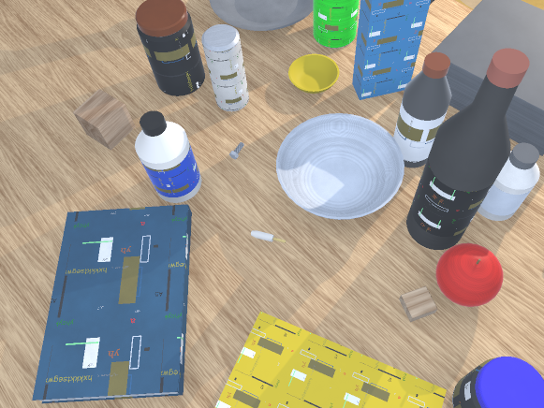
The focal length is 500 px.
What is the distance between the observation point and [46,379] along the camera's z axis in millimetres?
590

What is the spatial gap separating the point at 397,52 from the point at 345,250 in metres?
0.297

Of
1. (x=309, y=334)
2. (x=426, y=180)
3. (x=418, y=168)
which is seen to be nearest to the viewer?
(x=426, y=180)

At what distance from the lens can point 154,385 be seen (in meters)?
0.578

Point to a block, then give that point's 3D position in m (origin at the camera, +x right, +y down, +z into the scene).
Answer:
(105, 119), at (-0.243, -0.124, 0.740)

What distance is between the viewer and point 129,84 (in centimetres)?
84.6

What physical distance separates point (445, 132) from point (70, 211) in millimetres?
499

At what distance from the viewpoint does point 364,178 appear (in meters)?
0.720

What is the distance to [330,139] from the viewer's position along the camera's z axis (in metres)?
0.743

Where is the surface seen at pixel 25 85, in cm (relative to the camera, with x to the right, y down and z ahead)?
(-41.6, -20.0, 86.0)

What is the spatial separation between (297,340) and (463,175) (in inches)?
10.67

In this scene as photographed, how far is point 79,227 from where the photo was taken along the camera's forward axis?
687 millimetres

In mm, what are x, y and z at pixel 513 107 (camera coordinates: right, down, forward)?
(338, -135, 697)

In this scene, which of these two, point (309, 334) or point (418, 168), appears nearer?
point (309, 334)

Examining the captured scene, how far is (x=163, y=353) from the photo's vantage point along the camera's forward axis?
59.5cm

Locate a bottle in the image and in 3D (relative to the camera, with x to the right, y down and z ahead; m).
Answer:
(168,158), at (-0.131, -0.057, 0.638)

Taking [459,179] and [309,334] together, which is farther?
[309,334]

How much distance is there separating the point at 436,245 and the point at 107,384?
43.6 cm

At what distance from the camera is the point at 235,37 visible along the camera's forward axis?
27.31 inches
